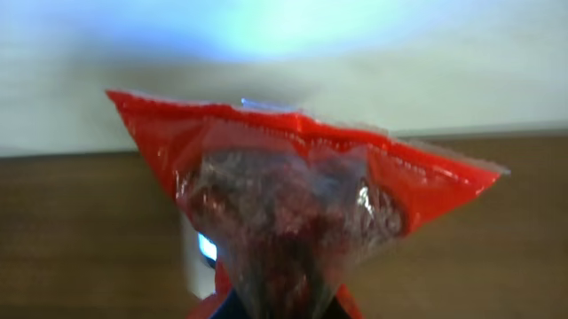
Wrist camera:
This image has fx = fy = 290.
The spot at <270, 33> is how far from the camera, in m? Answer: 0.184
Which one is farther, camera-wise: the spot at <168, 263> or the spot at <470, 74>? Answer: spot at <168, 263>
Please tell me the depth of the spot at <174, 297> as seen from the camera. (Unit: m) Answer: 0.240
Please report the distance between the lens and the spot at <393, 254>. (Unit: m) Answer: 0.235
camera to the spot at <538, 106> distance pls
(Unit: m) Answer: 0.244
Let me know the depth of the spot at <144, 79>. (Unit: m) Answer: 0.227
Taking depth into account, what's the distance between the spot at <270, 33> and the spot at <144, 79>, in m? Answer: 0.111
